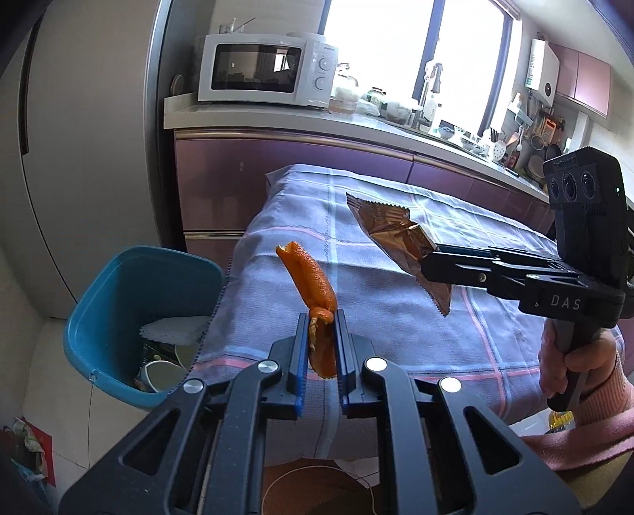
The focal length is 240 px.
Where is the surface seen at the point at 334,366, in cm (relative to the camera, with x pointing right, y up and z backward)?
(0.8, -5.6, -11.6)

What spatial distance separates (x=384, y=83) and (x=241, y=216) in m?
1.119

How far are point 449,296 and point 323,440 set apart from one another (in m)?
0.135

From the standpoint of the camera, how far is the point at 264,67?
0.595m

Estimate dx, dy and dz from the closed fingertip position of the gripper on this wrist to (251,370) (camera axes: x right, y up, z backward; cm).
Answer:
(-2.3, -0.6, 5.4)

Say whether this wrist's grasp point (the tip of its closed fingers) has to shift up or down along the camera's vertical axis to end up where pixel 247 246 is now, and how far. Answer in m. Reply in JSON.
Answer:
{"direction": "up", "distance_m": 0.045}

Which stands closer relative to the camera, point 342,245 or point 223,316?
point 223,316

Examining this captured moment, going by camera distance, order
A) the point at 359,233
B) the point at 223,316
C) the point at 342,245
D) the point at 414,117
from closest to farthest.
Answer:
the point at 223,316, the point at 342,245, the point at 359,233, the point at 414,117

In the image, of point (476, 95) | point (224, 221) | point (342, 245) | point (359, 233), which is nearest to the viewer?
point (342, 245)

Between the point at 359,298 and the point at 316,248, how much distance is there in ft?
0.249

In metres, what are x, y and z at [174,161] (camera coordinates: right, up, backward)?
(-0.415, 0.272, -0.572)

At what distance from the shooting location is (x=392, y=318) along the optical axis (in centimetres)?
20.9

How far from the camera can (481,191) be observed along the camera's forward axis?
0.871 m

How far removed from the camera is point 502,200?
947 mm

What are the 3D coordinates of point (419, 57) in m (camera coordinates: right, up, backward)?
(0.596, 1.190, -1.003)

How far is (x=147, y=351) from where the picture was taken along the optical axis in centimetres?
29.8

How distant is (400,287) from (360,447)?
0.526ft

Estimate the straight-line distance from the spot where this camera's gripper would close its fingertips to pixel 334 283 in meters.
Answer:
0.095

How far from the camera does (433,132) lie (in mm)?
1196

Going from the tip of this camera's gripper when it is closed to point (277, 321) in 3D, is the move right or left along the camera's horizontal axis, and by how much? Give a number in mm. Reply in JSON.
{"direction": "left", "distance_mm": 32}

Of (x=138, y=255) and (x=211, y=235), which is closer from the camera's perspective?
(x=138, y=255)

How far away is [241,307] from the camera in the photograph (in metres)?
0.187

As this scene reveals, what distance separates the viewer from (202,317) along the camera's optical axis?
13.39 inches

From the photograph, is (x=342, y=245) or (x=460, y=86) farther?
(x=460, y=86)

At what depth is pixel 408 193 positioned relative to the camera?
45.2cm

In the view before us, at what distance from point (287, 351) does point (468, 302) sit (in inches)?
9.48
